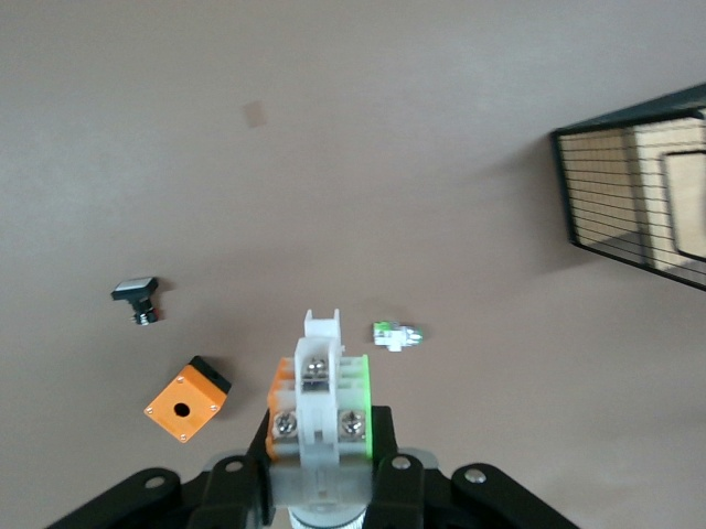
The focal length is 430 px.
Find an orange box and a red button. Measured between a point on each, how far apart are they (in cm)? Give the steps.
Orange box: pixel (186, 400), depth ≈ 56.4 cm
Red button: pixel (137, 294), depth ≈ 56.0 cm
Gap in the image plane ≈ 15.4 cm
Depth gap = 56.4 - 56.0 = 0.4 cm
Distance = √(gap in the image plane² + depth gap²) = √(15.4² + 0.4²) = 15.4 cm
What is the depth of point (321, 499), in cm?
12.8
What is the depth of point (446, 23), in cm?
51.7
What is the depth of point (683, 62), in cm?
53.5
